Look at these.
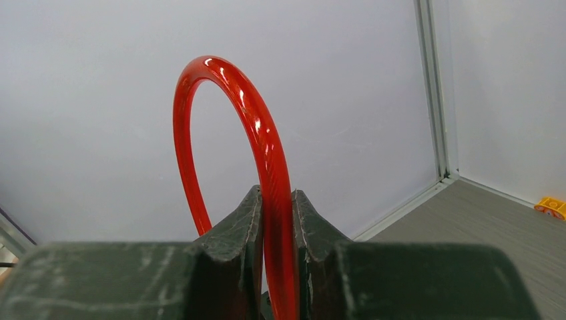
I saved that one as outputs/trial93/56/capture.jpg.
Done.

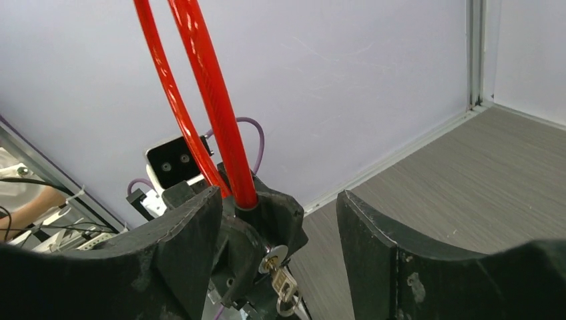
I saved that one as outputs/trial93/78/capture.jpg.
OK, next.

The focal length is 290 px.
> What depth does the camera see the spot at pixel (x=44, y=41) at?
472 millimetres
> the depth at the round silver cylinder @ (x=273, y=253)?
182 millimetres
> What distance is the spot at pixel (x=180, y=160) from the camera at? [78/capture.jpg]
264 millimetres
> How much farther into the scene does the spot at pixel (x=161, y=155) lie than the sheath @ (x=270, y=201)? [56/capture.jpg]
478 millimetres
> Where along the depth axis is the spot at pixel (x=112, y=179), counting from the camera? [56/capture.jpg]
575 millimetres
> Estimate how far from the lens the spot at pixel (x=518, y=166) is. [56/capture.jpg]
719 millimetres
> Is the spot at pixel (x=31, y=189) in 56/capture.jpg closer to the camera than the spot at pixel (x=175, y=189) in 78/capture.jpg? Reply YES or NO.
NO
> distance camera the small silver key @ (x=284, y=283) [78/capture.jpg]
182 millimetres
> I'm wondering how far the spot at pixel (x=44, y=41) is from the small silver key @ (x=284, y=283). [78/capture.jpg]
563 millimetres
